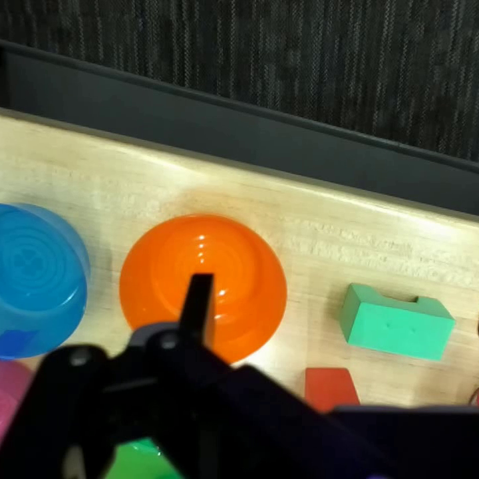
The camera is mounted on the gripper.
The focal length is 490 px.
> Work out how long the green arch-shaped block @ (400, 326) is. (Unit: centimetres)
In real life, the green arch-shaped block @ (400, 326) is about 8.3 centimeters long.
